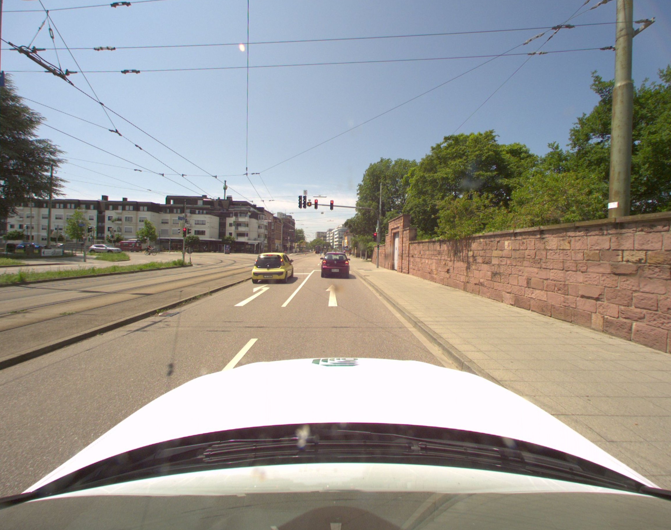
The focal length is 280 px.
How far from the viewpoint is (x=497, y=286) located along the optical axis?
8078 mm

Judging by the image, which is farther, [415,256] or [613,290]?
[415,256]

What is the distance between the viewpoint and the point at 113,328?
5.67m

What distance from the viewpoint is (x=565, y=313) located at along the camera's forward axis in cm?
577

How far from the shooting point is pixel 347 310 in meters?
7.43

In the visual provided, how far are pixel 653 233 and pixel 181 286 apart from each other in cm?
1312

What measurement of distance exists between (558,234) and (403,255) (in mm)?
12509

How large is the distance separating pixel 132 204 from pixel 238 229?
26.3m

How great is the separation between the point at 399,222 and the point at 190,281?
13476 millimetres

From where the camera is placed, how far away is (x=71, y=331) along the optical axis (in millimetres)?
5057

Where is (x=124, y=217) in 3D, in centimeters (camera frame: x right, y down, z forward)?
(-5388, -1200, 7079)

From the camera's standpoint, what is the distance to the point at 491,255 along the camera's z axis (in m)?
8.39

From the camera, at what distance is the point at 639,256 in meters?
4.37

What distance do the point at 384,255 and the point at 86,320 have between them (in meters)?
22.1

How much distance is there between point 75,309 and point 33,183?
33312mm

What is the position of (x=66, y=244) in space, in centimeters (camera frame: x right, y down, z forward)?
(-6860, -532, 7070)

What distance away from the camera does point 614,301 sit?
479 centimetres

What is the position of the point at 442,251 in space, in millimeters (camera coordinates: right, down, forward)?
(4563, -595, 12196)

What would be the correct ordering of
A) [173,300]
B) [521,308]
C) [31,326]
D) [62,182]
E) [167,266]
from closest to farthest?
[31,326], [521,308], [173,300], [167,266], [62,182]

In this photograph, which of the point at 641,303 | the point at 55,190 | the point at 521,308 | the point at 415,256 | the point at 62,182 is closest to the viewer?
the point at 641,303

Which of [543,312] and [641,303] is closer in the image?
[641,303]

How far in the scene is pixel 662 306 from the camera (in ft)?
13.4

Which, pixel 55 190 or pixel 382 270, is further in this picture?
pixel 55 190
